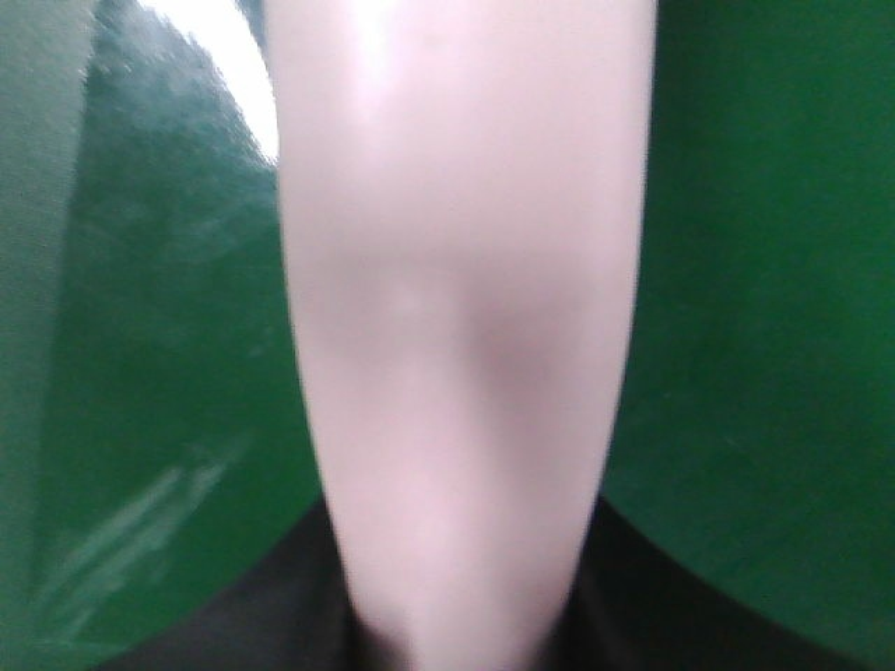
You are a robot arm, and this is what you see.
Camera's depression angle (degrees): 74 deg
